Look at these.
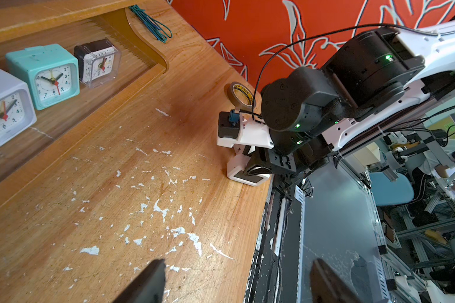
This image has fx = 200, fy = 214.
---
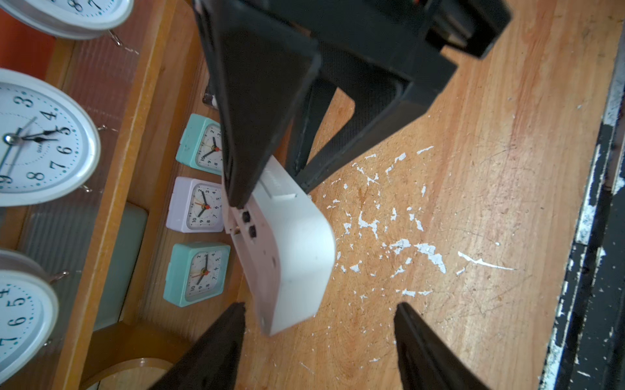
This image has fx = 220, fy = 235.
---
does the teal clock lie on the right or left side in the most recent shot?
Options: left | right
left
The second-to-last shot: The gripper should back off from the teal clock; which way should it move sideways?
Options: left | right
right
